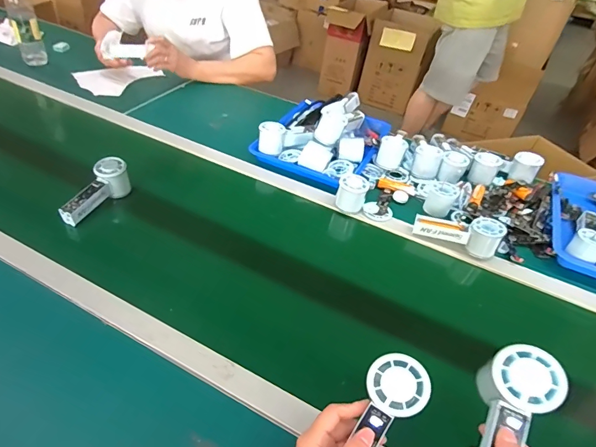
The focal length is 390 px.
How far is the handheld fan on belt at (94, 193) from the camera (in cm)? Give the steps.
Edges: (58, 212), (127, 170)
Physical size ≈ 15.0 cm
Size in the image = √((127 − 58)² + (212 − 170)²) = 81 px
Depth = focal length × physical size / size in the image = 390 × 15.0 / 81 = 72.2 cm
